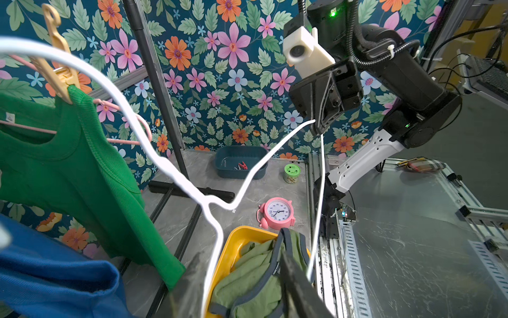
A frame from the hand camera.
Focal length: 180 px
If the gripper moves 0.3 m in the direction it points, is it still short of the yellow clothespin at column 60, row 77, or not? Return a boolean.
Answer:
False
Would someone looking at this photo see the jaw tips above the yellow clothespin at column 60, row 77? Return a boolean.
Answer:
False.
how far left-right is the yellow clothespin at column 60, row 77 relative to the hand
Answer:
Should be 0.180 m to the left.
